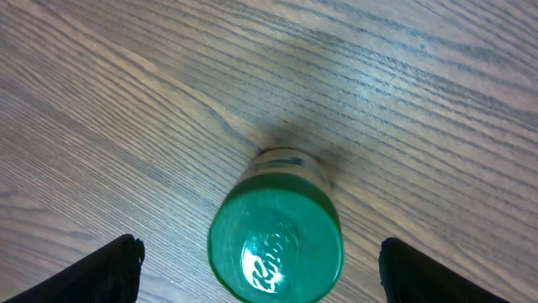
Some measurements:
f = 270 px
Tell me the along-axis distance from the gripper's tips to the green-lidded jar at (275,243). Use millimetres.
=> Approx. 22 mm.
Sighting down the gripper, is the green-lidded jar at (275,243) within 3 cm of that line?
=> yes
